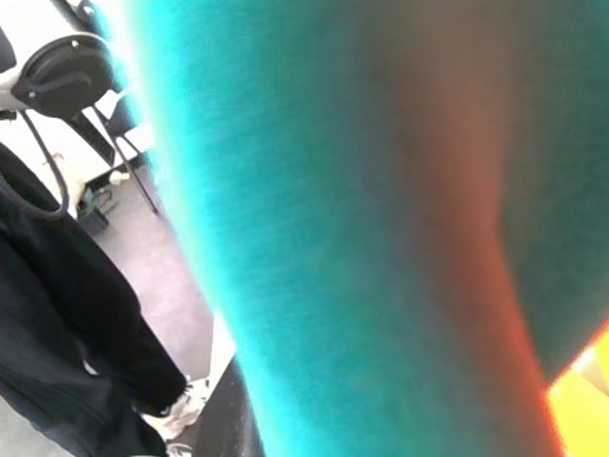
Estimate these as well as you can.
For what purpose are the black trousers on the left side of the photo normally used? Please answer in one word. Wearing
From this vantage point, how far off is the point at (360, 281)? 57 mm
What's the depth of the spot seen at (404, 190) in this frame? 59 mm
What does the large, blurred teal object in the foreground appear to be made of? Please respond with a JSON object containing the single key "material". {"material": "fabric"}
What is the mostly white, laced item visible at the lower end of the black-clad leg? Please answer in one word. Shoe
